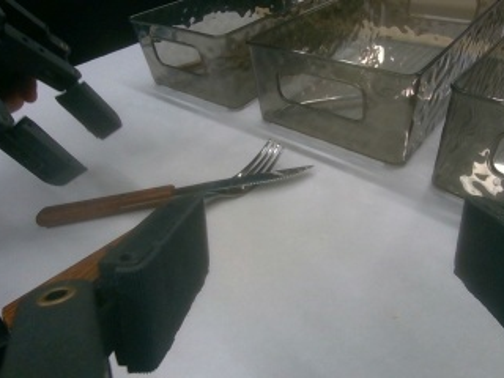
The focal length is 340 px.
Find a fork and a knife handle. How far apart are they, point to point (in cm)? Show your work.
Fork: at (147, 199), depth ≈ 25.1 cm
Knife handle: at (98, 208), depth ≈ 24.8 cm
Difference in the image plane ≈ 3.5 cm
Depth difference = 25.1 - 24.8 = 0.3 cm
Straight-line distance = sqrt(difference in the image plane^2 + depth difference^2) = sqrt(3.5^2 + 0.3^2) = 3.5 cm
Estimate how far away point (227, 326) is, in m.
0.184
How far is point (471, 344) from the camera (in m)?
0.168
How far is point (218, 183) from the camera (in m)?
0.262
